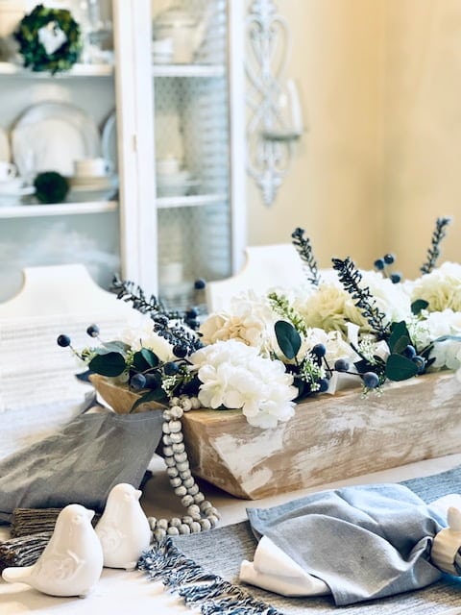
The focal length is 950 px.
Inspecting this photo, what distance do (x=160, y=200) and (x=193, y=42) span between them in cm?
53

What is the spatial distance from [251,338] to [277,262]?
3.77 feet

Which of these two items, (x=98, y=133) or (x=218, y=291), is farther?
(x=98, y=133)

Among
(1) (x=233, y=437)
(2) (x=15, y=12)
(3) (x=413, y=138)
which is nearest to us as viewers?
(1) (x=233, y=437)

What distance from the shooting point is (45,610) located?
1.01 m

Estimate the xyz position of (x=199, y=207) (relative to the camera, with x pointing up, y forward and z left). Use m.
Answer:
(0.34, 3.24, 0.11)

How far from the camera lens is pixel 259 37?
359cm

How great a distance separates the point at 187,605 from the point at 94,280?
2.17m

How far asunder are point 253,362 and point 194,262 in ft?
6.61

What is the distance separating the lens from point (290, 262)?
99.1 inches

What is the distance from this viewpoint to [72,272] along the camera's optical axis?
216cm

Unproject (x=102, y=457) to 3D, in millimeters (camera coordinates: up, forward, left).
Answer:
(-204, 1290, 174)

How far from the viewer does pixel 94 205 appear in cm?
302

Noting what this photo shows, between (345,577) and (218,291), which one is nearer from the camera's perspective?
(345,577)

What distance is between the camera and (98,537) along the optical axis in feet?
3.60

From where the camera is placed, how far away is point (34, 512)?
1.22 meters

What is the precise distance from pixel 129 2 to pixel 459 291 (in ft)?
5.76

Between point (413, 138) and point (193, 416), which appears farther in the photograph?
point (413, 138)

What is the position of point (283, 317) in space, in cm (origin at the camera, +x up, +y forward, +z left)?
(-2, 142, -8)

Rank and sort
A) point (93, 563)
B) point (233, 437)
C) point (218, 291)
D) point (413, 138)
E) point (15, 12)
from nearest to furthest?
point (93, 563) < point (233, 437) < point (218, 291) < point (15, 12) < point (413, 138)

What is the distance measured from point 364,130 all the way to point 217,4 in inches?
40.1

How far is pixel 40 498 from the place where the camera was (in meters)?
1.24

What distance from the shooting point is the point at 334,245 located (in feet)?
13.0
